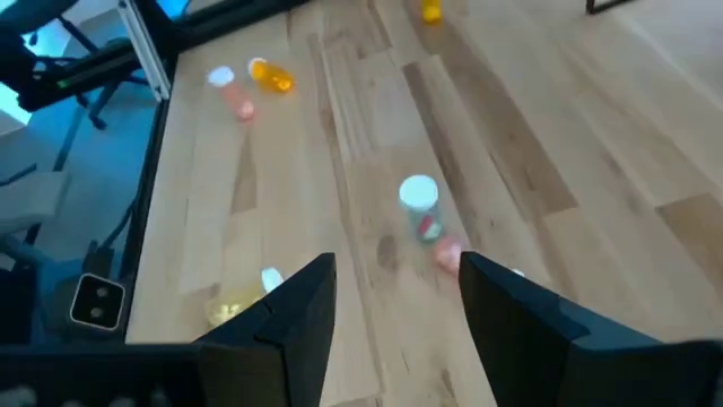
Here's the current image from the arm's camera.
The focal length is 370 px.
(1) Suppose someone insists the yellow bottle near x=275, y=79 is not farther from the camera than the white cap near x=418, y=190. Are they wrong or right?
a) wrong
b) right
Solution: a) wrong
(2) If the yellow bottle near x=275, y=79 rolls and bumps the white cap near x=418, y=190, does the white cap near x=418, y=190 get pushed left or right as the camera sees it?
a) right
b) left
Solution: a) right
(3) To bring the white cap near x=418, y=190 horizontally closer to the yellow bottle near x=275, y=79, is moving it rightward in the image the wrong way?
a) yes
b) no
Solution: a) yes
